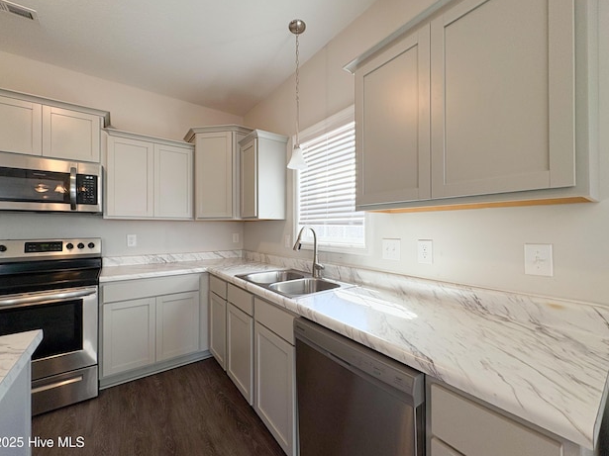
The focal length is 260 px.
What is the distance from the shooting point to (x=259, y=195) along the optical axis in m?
2.47

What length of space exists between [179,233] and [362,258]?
7.22ft

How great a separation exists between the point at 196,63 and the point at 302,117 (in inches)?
42.2

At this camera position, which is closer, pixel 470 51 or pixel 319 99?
pixel 470 51

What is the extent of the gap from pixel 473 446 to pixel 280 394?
3.42ft

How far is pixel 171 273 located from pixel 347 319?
1.82 metres

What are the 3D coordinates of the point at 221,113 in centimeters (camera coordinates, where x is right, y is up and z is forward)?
(-107, 147, 335)

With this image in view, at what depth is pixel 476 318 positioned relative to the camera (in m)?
1.11

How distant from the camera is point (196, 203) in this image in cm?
277

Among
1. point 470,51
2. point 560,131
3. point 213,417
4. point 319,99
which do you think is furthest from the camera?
point 319,99

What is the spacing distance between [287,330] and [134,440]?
1.23 m

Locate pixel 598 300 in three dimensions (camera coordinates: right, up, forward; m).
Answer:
(1.01, -0.25, 0.93)

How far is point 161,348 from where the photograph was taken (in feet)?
7.60

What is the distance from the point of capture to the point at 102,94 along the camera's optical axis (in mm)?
2612

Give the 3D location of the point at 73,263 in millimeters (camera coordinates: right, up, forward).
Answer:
(-2014, -310, 2270)

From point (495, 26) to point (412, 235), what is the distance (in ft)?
3.07

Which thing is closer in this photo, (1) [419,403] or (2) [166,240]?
(1) [419,403]

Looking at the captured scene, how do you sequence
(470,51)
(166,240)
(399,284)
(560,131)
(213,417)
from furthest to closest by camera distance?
(166,240), (213,417), (399,284), (470,51), (560,131)

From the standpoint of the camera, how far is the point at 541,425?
57cm

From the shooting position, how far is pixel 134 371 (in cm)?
222

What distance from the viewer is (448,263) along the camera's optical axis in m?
1.32

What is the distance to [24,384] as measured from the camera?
84cm
